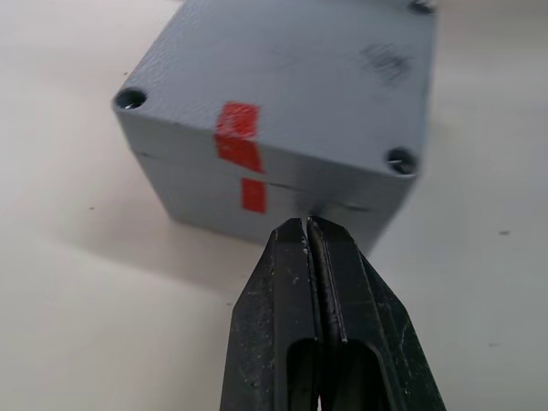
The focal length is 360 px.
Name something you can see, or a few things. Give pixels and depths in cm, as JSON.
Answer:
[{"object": "grey box", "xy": [280, 101], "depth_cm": 8.8}]

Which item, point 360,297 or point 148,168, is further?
point 148,168

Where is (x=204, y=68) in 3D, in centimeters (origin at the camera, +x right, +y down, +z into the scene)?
(-1.9, -3.7, 9.5)

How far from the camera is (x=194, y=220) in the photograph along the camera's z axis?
12.8 centimetres

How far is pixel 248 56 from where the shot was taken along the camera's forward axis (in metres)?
0.096

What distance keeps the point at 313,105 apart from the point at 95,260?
0.091 meters

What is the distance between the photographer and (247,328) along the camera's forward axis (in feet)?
0.205

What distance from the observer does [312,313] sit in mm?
61

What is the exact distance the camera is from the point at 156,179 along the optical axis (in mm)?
110

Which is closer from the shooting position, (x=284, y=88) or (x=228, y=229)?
(x=284, y=88)

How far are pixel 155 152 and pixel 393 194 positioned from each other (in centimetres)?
6.3

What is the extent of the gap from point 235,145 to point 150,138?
25 millimetres

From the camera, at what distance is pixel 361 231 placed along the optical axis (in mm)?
99

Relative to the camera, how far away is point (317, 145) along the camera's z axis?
8.1 cm

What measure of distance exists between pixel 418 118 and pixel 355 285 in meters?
0.047

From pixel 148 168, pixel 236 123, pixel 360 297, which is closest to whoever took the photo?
pixel 360 297

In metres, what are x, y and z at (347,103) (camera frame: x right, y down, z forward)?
(0.018, -0.025, 0.089)

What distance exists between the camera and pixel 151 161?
10.2 cm
